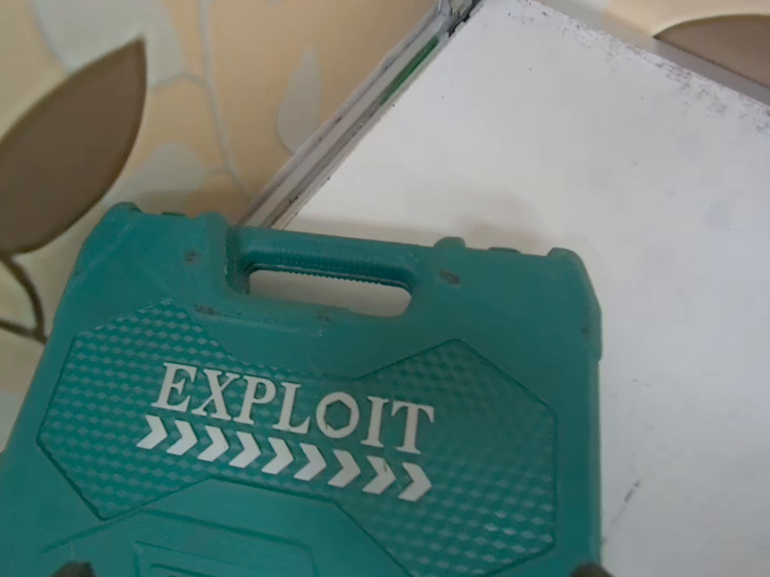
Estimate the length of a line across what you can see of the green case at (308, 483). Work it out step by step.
Real size ≈ 23.4 cm
Opposite edges: (3, 452), (598, 514)
Apparent size = √((598 - 3)² + (514 - 452)²) = 598 px
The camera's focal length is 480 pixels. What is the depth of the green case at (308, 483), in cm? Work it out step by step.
Distance from the camera = focal length · real size / apparent size = 480 · 23.4 / 598 = 18.8 cm
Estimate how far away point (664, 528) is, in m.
0.21
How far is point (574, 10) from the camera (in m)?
0.36
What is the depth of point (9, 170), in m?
0.20
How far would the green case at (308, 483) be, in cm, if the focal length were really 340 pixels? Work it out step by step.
Distance from the camera = focal length · real size / apparent size = 340 · 23.4 / 598 = 13.3 cm
